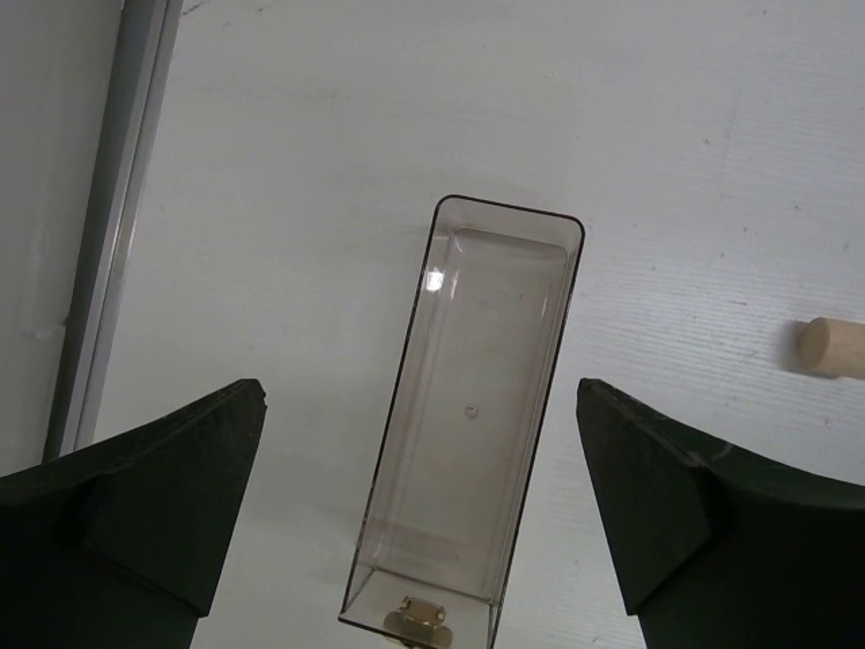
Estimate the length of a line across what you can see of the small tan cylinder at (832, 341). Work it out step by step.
Actual size ≈ 2.9 cm
Edge pixels: (830, 374), (834, 319)
Apparent size = √((834 - 830)² + (374 - 319)²) = 55 px
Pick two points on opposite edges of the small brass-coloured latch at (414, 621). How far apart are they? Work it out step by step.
Actual size ≈ 3.1 cm
Edge pixels: (386, 619), (442, 624)
Apparent size = √((442 - 386)² + (624 - 619)²) = 56 px
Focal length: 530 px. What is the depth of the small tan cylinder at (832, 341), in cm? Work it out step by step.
Depth = focal length · actual size / apparent size = 530 · 2.9 / 55 = 27.9 cm
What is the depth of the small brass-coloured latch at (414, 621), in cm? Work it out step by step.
Depth = focal length · actual size / apparent size = 530 · 3.1 / 56 = 29.3 cm
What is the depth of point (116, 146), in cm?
43.5
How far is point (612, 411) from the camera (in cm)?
12.0
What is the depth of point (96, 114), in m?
0.43
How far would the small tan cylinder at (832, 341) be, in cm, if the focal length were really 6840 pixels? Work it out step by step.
Depth = focal length · actual size / apparent size = 6840 · 2.9 / 55 = 360.7 cm
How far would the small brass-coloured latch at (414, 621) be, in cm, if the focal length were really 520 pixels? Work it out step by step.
Depth = focal length · actual size / apparent size = 520 · 3.1 / 56 = 28.8 cm
